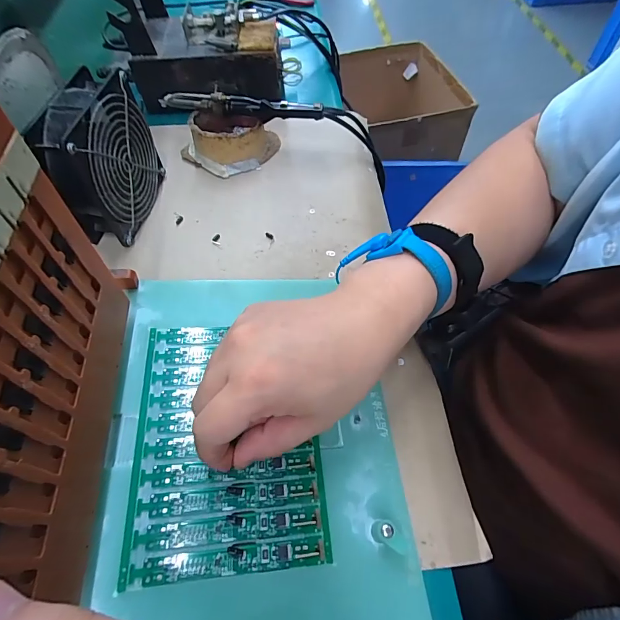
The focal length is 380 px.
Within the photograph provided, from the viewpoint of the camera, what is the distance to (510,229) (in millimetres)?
307

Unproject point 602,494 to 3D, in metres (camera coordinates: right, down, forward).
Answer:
(0.171, 0.108, 0.225)

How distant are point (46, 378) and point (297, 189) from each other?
31.4 centimetres

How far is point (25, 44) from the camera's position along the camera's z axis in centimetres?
29.8

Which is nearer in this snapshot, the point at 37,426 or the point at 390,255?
the point at 37,426

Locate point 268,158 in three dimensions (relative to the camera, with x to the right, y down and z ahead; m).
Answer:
(-0.049, -0.180, 0.454)

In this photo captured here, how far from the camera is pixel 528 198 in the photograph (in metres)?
0.30

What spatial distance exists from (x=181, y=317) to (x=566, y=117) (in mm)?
327

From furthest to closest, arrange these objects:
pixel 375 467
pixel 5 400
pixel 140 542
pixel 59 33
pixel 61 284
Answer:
pixel 59 33
pixel 375 467
pixel 140 542
pixel 61 284
pixel 5 400

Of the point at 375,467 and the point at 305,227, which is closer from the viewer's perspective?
the point at 375,467

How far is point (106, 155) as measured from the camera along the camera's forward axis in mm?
333

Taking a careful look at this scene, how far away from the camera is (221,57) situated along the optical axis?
1.503 ft

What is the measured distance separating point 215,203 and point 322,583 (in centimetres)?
35.5

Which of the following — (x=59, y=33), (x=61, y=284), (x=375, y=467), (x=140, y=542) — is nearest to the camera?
(x=61, y=284)

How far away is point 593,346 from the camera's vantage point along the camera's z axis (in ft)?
0.75

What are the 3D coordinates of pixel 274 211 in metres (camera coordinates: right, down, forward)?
(-0.038, -0.105, 0.409)

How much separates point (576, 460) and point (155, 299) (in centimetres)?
31.9

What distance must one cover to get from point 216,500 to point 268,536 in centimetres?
3.8

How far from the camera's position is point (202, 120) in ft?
1.51

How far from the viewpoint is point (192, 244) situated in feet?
1.28

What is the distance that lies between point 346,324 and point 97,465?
177 millimetres

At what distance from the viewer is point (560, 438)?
25.9 cm

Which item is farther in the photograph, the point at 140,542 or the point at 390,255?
the point at 390,255
